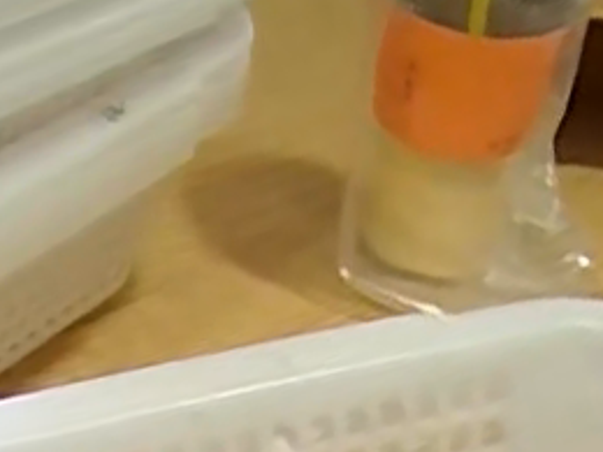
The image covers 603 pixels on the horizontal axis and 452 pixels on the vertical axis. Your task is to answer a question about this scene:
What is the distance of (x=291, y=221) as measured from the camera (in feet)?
2.00

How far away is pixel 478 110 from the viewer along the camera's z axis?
0.53 m

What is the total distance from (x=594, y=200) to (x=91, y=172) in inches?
13.55

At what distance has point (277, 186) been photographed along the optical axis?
63.1 centimetres

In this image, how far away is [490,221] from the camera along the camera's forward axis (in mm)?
574

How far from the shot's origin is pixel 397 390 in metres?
0.36

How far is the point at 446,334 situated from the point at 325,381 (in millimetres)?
36

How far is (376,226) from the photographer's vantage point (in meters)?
0.57

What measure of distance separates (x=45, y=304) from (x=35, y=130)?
0.341 feet

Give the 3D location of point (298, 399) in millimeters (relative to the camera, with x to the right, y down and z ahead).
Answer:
(-2, 45, 347)

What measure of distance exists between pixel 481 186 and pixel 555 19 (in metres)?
0.08

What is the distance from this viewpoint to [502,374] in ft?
1.22

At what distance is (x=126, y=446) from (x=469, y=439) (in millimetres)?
101

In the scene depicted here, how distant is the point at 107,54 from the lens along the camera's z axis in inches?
15.11

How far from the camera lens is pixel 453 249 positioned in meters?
0.58

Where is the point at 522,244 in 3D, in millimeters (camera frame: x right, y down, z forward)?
(93, 7, 587)

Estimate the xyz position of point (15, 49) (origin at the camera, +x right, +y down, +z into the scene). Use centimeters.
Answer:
(-7.8, -4.8, 34.8)
